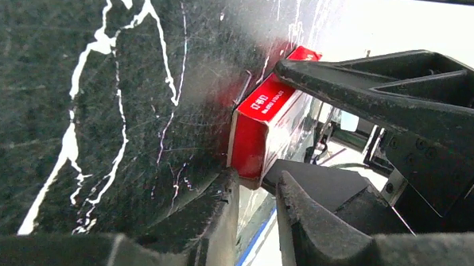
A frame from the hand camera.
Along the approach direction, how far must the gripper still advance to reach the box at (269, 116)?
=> Estimated 1.0 cm.
